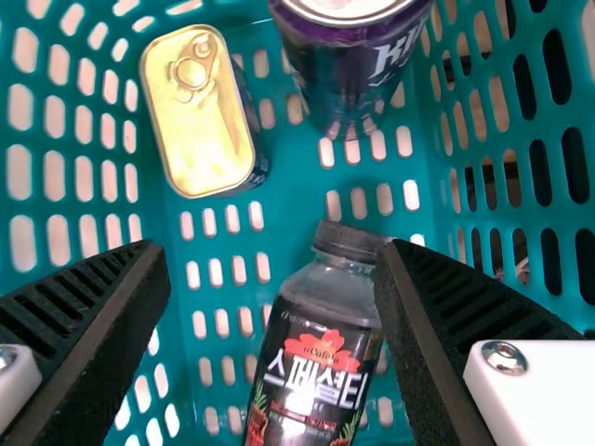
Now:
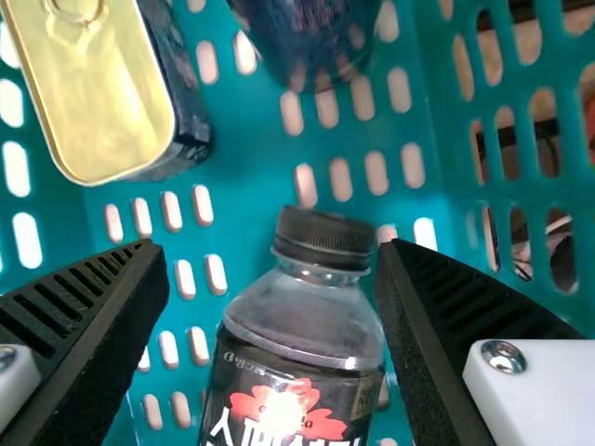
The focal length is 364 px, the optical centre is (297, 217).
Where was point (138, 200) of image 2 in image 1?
[207, 210]
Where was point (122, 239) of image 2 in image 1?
[193, 238]
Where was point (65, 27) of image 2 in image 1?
[182, 91]
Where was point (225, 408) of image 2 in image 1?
[280, 348]
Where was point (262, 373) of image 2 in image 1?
[307, 325]
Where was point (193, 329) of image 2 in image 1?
[242, 308]
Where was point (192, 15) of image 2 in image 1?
[258, 79]
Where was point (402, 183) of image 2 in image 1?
[402, 208]
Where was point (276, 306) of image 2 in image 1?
[316, 284]
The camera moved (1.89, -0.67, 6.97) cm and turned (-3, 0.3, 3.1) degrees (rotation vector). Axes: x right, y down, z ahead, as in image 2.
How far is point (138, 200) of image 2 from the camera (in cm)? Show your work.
Same point in image 1: (207, 210)
Lens distortion: small
Without the rotation = (207, 210) rotated by (3, -0.3, -3.1) degrees = (204, 196)
Shift in x = 204 − 138 = 66 px
Pixels from centre = 204 − 297 = -93 px
Depth = (focal length × move right − pixels from centre × move ahead) ÷ shift = (364 × 1.89 − (-93) × 6.97) ÷ 66 = (687.96 − (-648.21)) ÷ 66 = 1336.17 ÷ 66 = 20.2 cm
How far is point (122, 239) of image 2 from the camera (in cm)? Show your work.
Same point in image 1: (193, 238)
Lens distortion: small
Without the rotation = (193, 238) rotated by (3, -0.3, -3.1) degrees = (192, 225)
Shift in x = 192 − 122 = 70 px
Pixels from centre = 192 − 297 = -105 px
Depth = (focal length × move right − pixels from centre × move ahead) ÷ shift = (364 × 1.89 − (-105) × 6.97) ÷ 70 = (687.96 − (-731.85)) ÷ 70 = 1419.81 ÷ 70 = 20.3 cm
